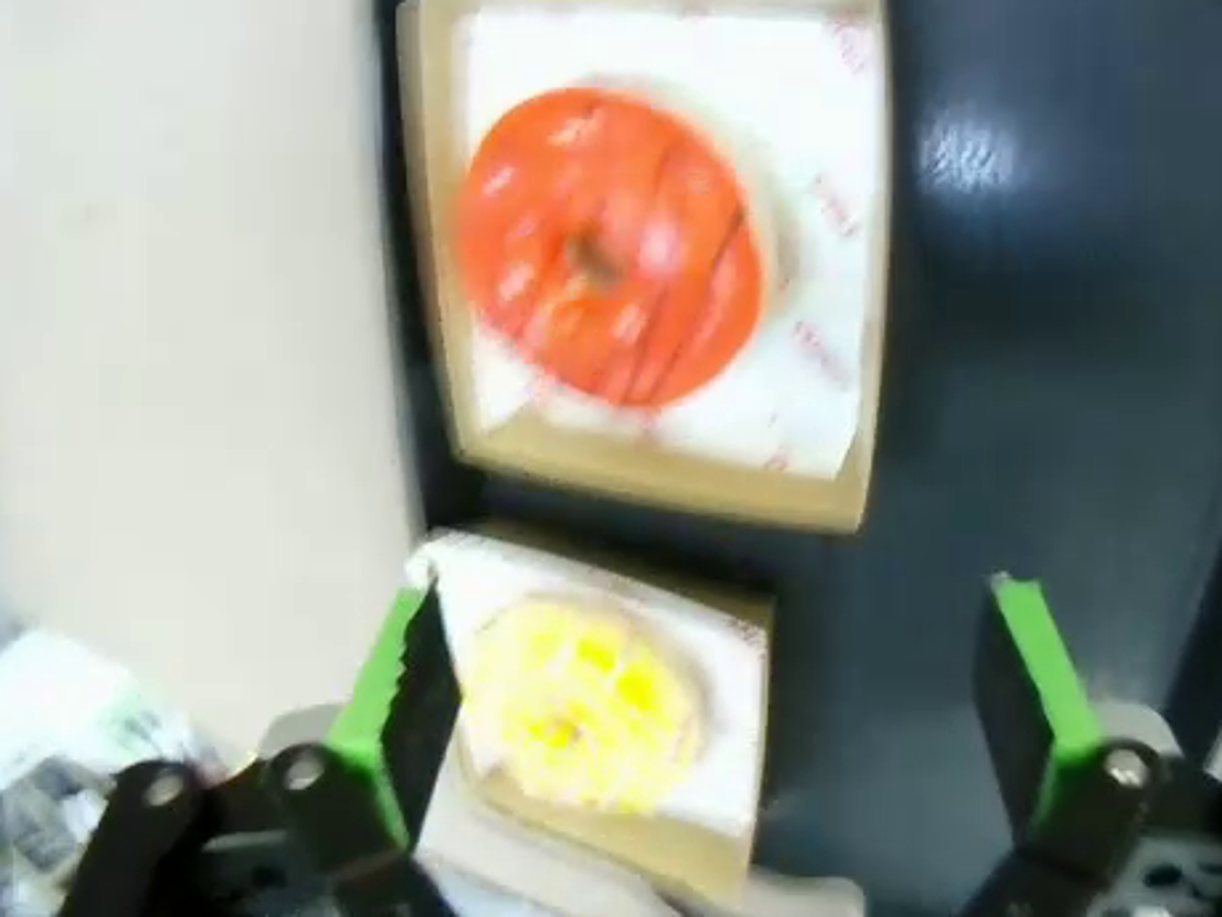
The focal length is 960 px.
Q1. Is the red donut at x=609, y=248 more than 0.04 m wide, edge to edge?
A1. yes

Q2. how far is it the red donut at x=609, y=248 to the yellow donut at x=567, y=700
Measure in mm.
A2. 169

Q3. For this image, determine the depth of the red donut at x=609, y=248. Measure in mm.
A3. 256

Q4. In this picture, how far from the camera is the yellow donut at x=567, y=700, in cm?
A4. 32.5

